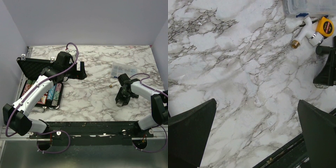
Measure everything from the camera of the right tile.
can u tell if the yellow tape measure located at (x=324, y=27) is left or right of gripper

Right.

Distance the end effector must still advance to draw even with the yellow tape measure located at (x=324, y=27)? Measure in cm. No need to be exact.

34 cm.

